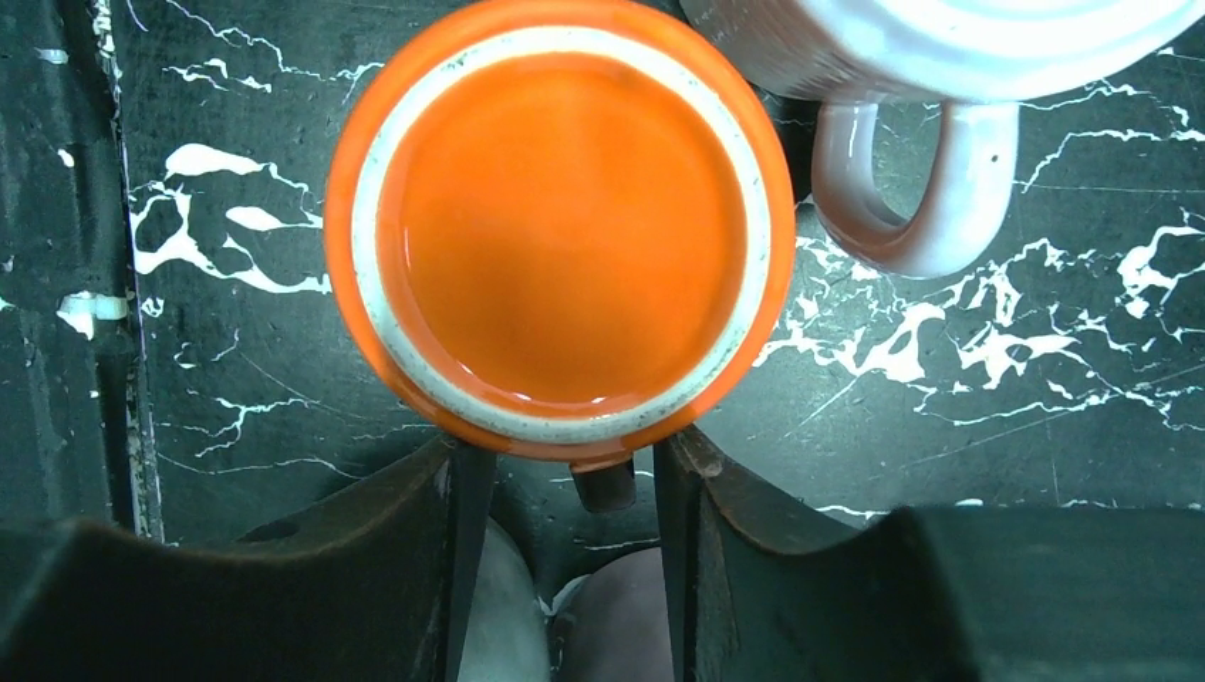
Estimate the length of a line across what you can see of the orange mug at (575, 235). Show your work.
Physical size ~ 7.9 cm
Edge pixels: (371, 85), (750, 364)
Size in the image = sqrt((750 - 371)**2 + (364 - 85)**2) = 471 px
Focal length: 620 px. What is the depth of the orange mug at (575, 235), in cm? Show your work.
Distance = focal length * physical size / size in the image = 620 * 7.9 / 471 = 10.4 cm
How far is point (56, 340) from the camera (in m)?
0.187
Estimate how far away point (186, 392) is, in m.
0.193
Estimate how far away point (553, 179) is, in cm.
10.3
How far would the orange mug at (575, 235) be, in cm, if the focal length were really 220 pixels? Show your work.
Distance = focal length * physical size / size in the image = 220 * 7.9 / 471 = 3.7 cm
